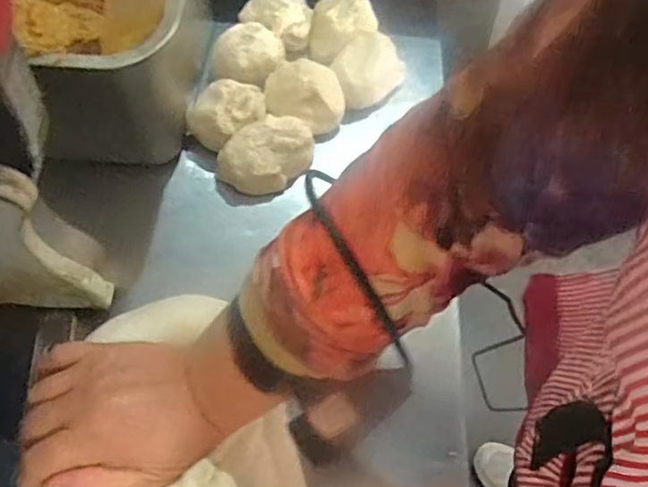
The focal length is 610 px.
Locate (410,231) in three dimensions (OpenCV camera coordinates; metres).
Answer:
(0.037, -0.005, 0.265)

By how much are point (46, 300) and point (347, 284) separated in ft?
0.921

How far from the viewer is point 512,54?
231 millimetres

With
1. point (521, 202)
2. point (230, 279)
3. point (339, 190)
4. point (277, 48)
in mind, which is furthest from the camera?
point (277, 48)

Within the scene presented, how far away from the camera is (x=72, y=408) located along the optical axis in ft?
1.096

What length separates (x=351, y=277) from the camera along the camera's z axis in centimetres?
29.0

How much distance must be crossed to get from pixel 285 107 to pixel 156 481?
0.357 metres

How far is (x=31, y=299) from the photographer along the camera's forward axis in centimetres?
45.4

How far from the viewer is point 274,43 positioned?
59.9 centimetres

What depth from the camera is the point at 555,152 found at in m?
0.219

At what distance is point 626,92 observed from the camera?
0.640ft

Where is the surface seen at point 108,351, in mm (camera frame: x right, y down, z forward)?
(-133, 67, 367)

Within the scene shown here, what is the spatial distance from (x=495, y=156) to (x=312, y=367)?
14.4cm

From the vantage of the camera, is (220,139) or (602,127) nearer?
(602,127)

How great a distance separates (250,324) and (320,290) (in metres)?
0.047

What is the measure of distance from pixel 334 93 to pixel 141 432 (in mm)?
359

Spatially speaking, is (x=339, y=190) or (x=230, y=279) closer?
(x=339, y=190)

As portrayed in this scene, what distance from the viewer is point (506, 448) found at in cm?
115.7

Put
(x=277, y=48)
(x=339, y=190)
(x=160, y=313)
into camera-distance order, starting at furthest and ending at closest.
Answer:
(x=277, y=48) > (x=160, y=313) > (x=339, y=190)

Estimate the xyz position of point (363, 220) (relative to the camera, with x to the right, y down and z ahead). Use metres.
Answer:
(0.018, -0.010, 0.278)

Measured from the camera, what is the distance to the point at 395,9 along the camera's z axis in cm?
71.8

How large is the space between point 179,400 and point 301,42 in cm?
42.3

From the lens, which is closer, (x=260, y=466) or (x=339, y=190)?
(x=339, y=190)
